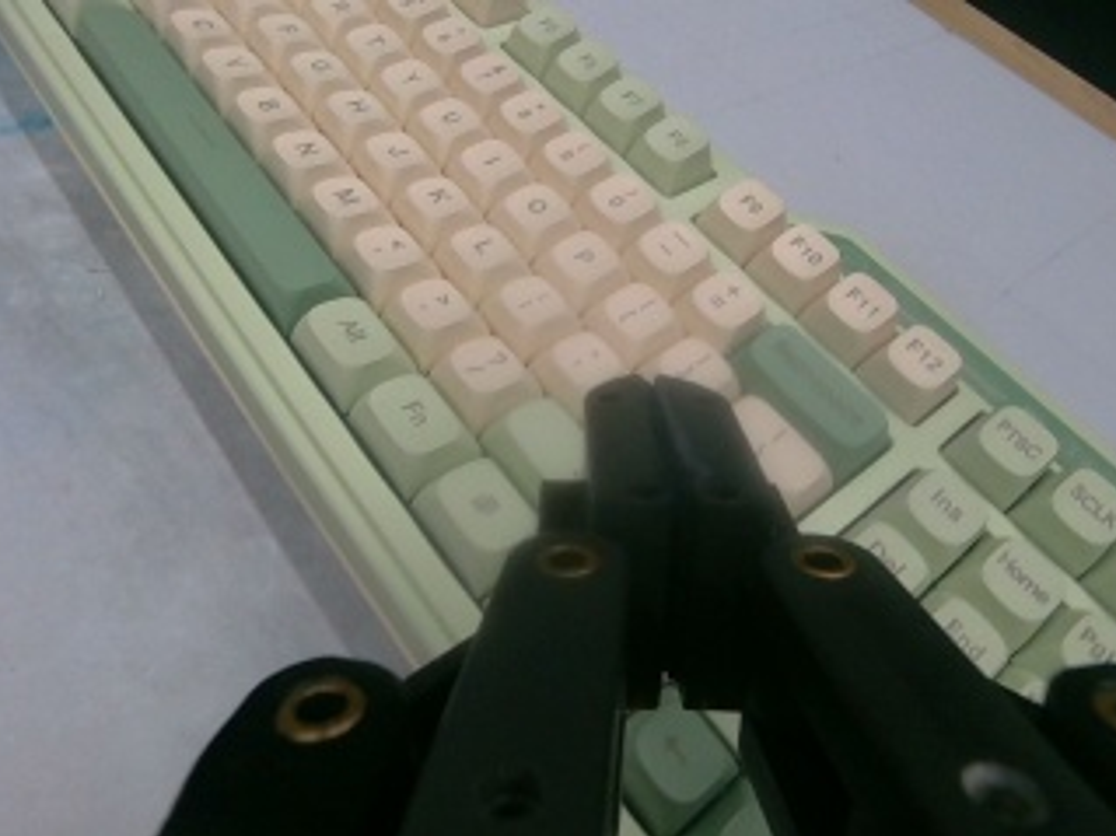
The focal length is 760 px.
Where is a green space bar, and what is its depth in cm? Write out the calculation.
Position in the image: (292, 274)
Endpoints: (176, 181), (232, 138)
Size in the image = √((232 − 176)² + (181 − 138)²) = 71 px
Real size ≈ 1.6 cm
Depth = focal length × real size ÷ size in the image = 760 × 1.6 ÷ 71 = 17.1 cm
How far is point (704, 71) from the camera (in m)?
0.302
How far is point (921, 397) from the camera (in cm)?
17.0
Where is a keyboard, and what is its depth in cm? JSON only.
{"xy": [449, 236], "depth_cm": 17.8}
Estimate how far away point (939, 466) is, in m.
0.168
